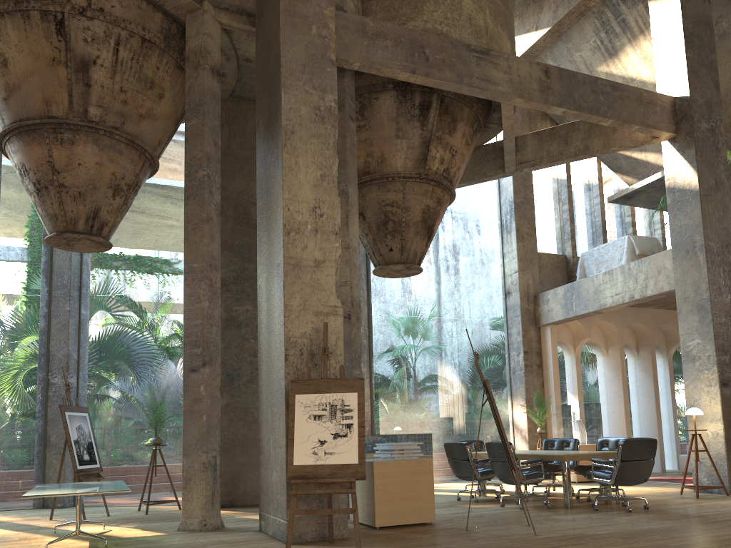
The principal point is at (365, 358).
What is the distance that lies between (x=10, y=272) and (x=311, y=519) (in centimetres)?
2077

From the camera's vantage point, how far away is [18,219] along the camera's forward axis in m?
44.5

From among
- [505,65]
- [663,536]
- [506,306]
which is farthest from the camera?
[506,306]

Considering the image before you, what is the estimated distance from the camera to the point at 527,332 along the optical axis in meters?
13.8

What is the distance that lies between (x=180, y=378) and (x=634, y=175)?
110 feet

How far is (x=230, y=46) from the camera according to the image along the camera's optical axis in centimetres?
857

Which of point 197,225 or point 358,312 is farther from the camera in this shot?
point 358,312

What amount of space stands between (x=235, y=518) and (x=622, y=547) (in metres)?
4.78

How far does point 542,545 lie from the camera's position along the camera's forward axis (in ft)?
18.0

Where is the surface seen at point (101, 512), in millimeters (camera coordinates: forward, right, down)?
(9265, -3896, 2274)

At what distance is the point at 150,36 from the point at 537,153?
6.66m

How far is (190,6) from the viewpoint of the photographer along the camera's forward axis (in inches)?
306

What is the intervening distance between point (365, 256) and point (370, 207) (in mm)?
3301

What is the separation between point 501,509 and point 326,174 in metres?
4.76

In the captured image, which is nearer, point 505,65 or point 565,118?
point 505,65

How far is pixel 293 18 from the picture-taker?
21.8 feet

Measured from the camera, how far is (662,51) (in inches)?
411

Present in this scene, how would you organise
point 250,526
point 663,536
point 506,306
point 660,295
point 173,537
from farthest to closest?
1. point 506,306
2. point 660,295
3. point 250,526
4. point 173,537
5. point 663,536

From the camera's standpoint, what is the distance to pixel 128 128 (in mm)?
8011

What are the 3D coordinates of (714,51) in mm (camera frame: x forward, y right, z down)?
(10325, 5751, -5068)

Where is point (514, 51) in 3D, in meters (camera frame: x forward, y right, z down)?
(9.79, 2.32, -4.80)

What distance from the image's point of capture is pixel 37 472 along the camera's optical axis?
104 ft

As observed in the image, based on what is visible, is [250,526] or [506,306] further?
[506,306]
